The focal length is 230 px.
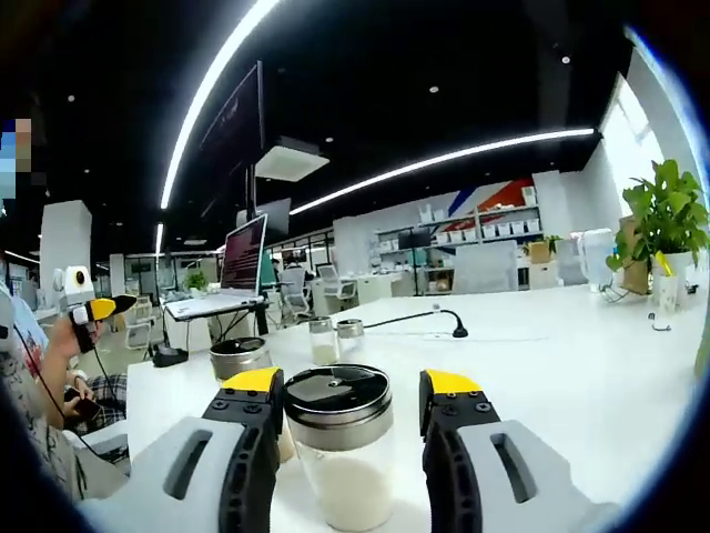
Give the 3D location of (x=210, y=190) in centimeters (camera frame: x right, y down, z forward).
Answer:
(-55.0, -28.8, 74.8)

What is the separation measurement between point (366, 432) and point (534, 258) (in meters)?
3.02

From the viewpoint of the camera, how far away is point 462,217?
15.491 ft

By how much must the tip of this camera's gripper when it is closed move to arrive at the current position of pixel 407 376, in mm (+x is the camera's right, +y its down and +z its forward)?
(74, 119, 202)

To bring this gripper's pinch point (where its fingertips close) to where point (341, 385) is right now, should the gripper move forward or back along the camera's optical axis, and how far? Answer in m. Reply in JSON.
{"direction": "back", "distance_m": 0.026}

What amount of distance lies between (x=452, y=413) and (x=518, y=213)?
5269 mm

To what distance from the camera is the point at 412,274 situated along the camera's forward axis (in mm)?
4418

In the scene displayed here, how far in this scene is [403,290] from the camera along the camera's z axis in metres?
4.11

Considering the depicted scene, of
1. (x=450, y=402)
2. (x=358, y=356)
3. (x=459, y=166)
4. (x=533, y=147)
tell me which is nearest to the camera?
(x=450, y=402)

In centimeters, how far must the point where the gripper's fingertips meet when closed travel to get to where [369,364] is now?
30.1

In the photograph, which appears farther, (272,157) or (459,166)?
(459,166)

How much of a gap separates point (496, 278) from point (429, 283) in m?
4.01

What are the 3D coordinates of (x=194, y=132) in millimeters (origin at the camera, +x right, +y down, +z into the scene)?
(-2069, -1733, 2167)

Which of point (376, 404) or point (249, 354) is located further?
point (249, 354)

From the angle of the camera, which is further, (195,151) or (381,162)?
(381,162)

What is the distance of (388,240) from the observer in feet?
18.08

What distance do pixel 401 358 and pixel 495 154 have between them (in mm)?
4786

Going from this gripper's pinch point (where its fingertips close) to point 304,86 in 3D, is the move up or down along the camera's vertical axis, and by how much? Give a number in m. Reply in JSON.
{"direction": "up", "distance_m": 2.009}

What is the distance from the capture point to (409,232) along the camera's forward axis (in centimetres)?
398.2

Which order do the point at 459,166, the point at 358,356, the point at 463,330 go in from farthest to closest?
the point at 459,166 > the point at 463,330 > the point at 358,356

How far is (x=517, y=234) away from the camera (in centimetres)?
385.9

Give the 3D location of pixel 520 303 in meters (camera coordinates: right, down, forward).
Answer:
(0.562, 0.129, 0.629)

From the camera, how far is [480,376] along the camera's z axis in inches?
10.86

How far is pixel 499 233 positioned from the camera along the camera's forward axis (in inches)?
162.84

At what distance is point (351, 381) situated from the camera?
10.4 centimetres

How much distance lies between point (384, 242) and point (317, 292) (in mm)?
2162

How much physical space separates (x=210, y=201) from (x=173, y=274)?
3928 millimetres
